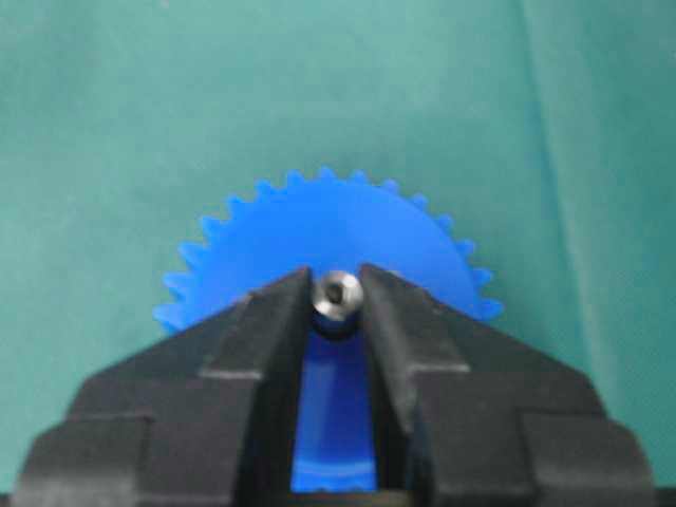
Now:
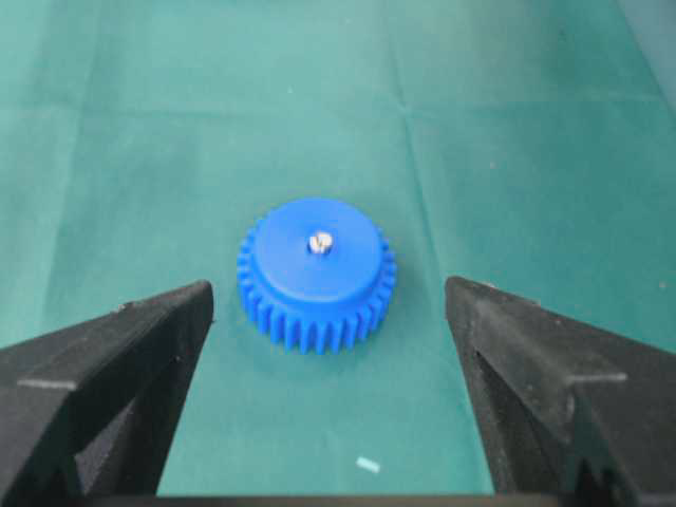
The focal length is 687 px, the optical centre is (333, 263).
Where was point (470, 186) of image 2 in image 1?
[648, 113]
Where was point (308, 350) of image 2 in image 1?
out of view
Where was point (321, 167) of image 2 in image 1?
[336, 69]
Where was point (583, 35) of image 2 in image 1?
out of view
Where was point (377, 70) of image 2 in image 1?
out of view
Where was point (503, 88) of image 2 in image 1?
out of view
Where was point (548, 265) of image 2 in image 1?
out of view
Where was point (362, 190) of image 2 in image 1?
[424, 128]
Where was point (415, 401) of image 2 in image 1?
out of view
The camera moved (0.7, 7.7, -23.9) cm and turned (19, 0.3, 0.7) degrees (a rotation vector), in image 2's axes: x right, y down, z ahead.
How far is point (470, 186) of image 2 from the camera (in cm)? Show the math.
Same point in image 1: (648, 113)
Lens distortion: small
Corrected for the turn = (648, 113) rotated by (-19, -0.3, -0.7) degrees = (638, 340)
Parallax in x = 638 - 470 = 168 px
Pixels from centre = 638 - 333 = 305 px
Depth = (focal length * move right - pixels from centre * move ahead) / parallax = (687 * 0.7 - 305 * (-23.9)) / 168 = (480.9 - (-7289.5)) / 168 = 7770.4 / 168 = 46.3 cm
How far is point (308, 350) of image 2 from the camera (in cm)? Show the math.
Same point in image 1: out of view, so can't triangulate
Depth ~ 37.9 cm
